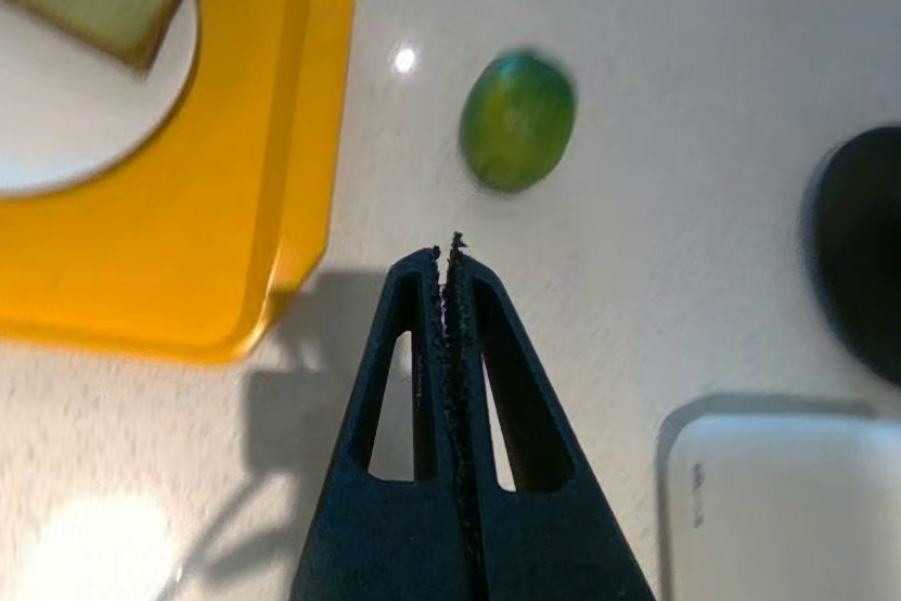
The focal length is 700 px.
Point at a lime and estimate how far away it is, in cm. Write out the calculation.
Location: (517, 120)
Opposite edges: (484, 188), (549, 58)
Size in the image = sqrt((549 - 484)^2 + (188 - 58)^2) = 145 px
True size: about 7.7 cm
Depth = focal length * true size / size in the image = 700 * 7.7 / 145 = 37.2 cm
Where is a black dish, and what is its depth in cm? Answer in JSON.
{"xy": [890, 288], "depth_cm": 45.5}
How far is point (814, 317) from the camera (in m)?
0.448
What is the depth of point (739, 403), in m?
0.422
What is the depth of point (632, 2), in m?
0.469
